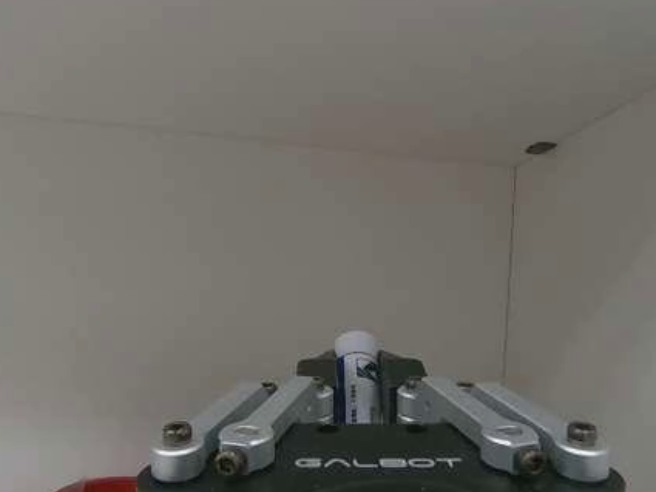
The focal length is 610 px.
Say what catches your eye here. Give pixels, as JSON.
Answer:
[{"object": "small white-capped tube", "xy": [354, 375]}]

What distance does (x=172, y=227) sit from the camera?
377 millimetres

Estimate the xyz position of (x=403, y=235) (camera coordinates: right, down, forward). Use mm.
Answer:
(48, -7, 387)

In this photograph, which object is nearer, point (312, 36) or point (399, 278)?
point (312, 36)

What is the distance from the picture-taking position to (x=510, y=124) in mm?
310

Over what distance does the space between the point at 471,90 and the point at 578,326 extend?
0.13 meters

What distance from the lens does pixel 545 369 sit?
0.33 m

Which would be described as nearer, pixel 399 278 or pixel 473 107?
pixel 473 107

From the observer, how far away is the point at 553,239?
1.088 feet

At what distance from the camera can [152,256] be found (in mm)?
374

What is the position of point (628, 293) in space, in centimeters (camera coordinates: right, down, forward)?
(12.7, 2.0, 25.4)

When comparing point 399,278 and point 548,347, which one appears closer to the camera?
point 548,347

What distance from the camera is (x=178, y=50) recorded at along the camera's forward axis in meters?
0.26

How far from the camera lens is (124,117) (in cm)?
35.9

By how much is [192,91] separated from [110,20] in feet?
0.24

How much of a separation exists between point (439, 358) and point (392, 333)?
33mm

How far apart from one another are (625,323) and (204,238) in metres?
0.24

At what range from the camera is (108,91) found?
316 mm
